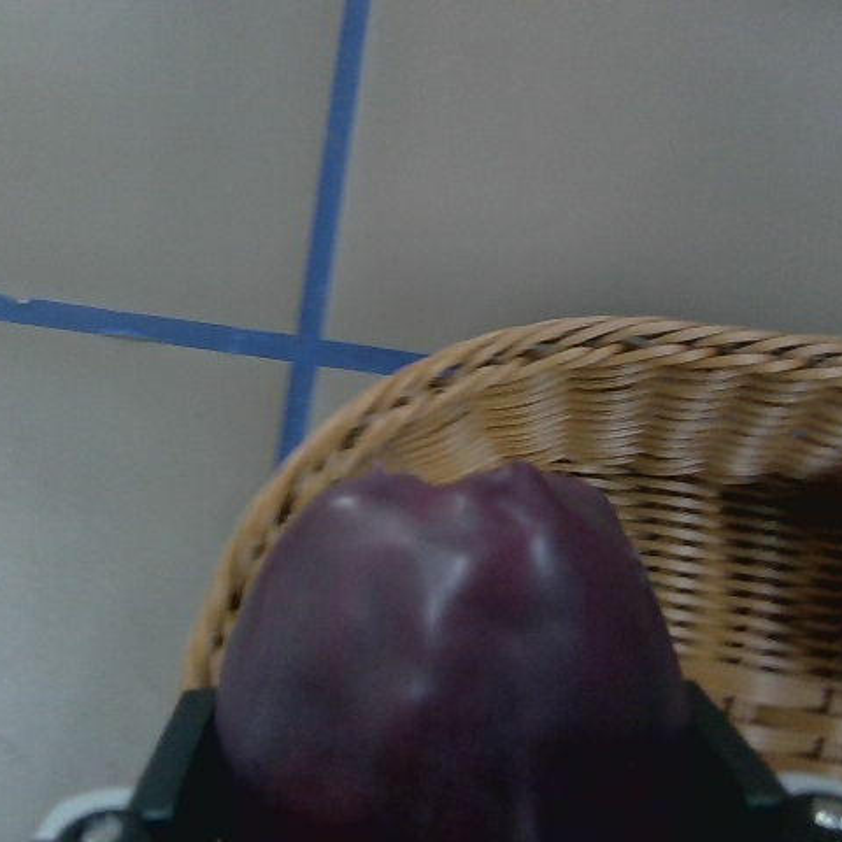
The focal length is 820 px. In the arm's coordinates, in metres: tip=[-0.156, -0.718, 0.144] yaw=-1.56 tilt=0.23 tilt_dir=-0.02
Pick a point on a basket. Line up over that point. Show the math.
Basket: at (755, 456)
Where the gripper would land: (435, 714)
Offset right in the picture: about 0.117 m
Offset up in the picture: about 0.056 m
Picture right, in the arm's axes = (cos(yaw), sin(yaw)) = (cos(-1.56), sin(-1.56)) = (0.011, -1.000)
Picture up, in the arm's axes = (-sin(yaw), cos(yaw)) = (1.000, 0.011)
Move = offset right * picture right + offset up * picture up = 0.117 * (0.011, -1.000) + 0.056 * (1.000, 0.011) = (0.057, -0.116) m
New position = tip + move = (-0.156, -0.718) + (0.057, -0.116) = (-0.099, -0.834) m
Distance to move = sqrt(0.057^2 + (-0.116)^2) = 0.129 m
Already lined up (within 0.02 m)? 0.129 >= 0.02, so no
